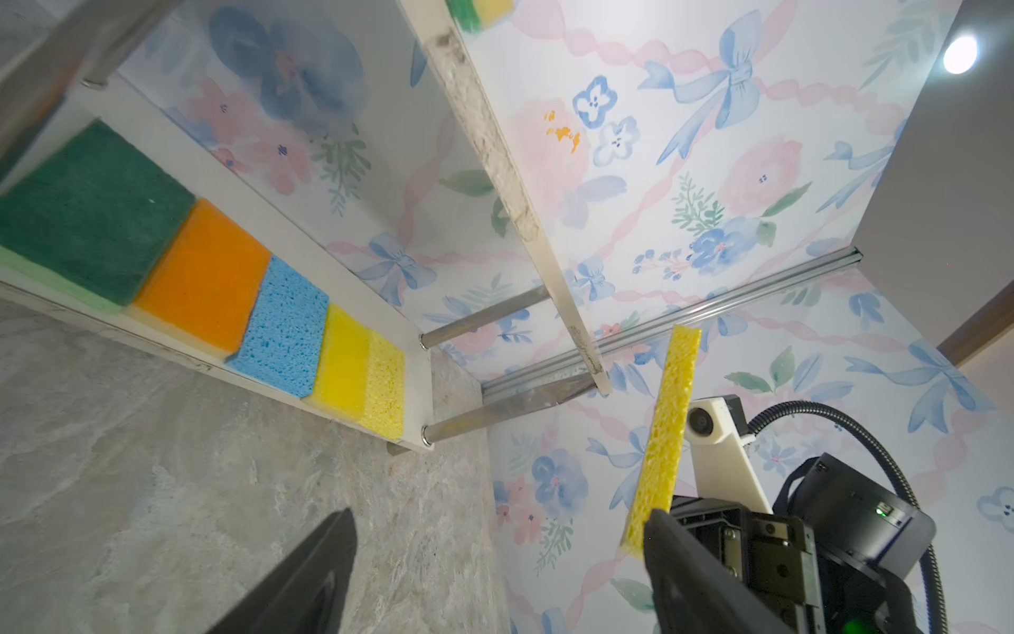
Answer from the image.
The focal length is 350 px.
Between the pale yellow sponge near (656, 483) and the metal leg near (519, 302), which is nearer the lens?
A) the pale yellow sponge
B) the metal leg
A)
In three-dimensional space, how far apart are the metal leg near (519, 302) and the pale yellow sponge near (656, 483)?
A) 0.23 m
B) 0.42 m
B)
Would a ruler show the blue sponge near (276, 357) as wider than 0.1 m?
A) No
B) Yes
A)
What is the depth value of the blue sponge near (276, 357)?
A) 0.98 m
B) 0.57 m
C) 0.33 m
C)
